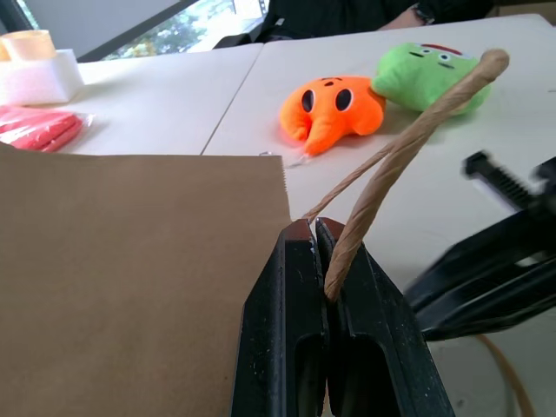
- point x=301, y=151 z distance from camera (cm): 31.5
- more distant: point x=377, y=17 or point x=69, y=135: point x=377, y=17
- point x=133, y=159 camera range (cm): 17.5
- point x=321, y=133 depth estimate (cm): 30.5
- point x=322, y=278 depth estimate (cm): 6.5
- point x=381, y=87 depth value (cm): 31.4
